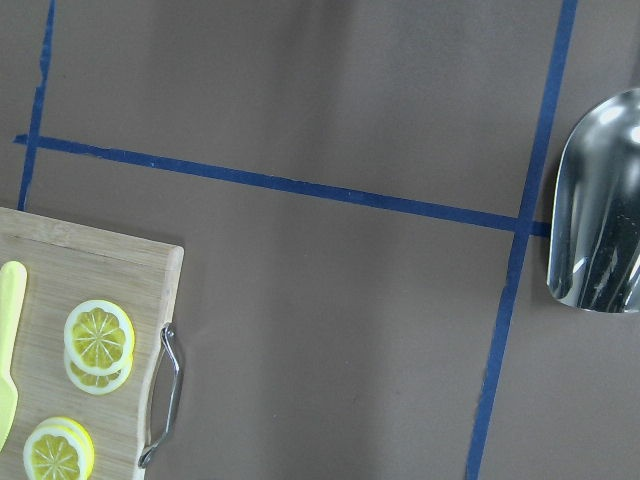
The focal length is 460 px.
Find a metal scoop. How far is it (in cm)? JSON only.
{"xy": [594, 255], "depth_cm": 30.6}
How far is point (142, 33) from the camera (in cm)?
37.4
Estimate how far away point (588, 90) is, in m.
0.319
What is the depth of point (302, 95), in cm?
35.3
